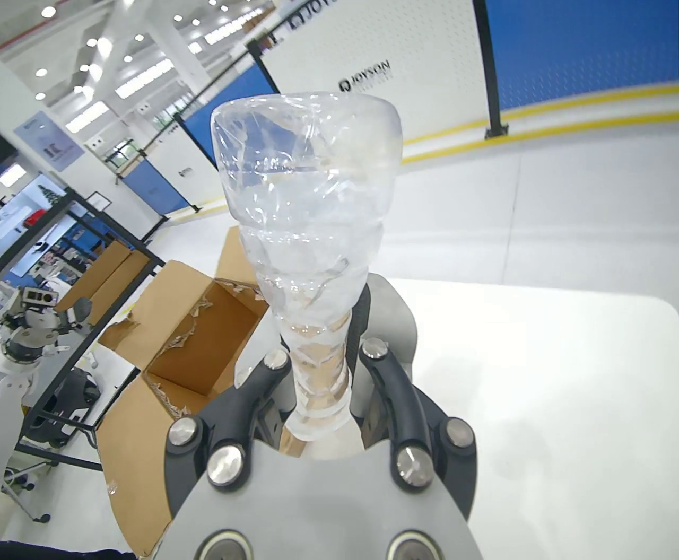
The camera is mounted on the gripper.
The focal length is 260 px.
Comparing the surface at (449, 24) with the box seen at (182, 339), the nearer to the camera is the box seen at (182, 339).
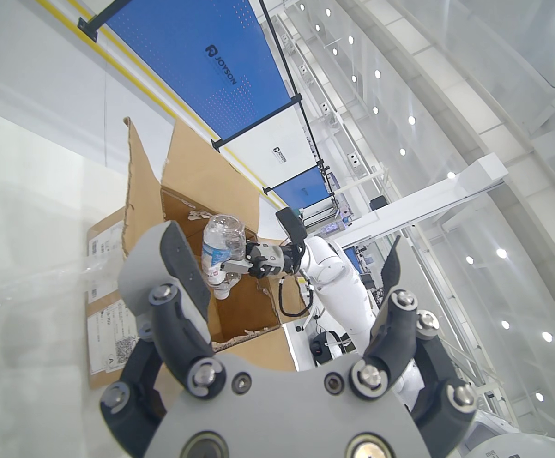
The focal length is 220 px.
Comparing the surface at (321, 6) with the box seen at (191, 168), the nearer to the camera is the box seen at (191, 168).
